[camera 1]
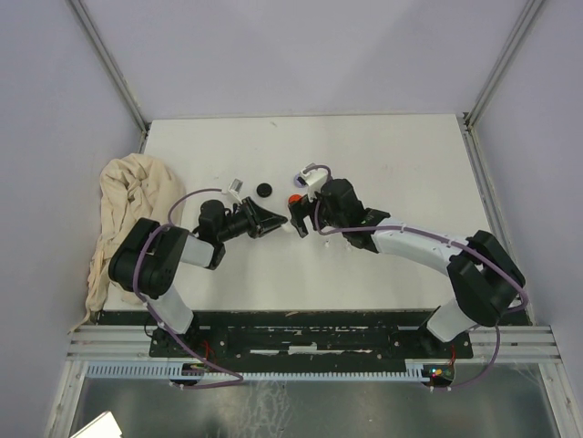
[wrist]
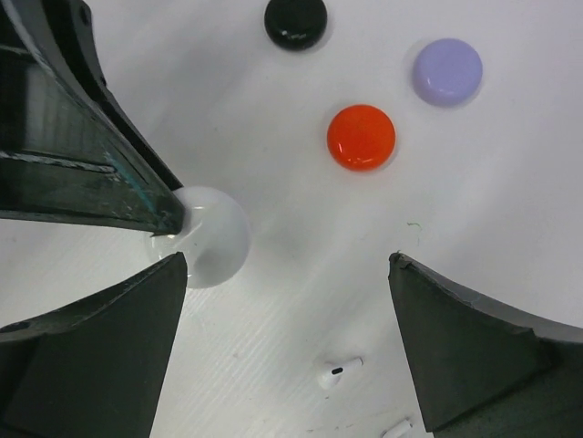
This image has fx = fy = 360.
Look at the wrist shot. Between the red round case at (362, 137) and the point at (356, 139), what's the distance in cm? 0.4 cm
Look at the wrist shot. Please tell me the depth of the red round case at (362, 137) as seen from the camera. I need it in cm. 24.9 cm
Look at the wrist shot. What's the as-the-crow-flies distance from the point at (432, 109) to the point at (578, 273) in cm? 15.6 cm
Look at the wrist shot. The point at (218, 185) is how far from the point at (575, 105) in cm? 27.5 cm
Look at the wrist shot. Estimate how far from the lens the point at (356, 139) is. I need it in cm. 24.9 cm
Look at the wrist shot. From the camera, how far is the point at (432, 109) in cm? 27.0 cm
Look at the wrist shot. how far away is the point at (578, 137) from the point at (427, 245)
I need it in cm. 13.9 cm
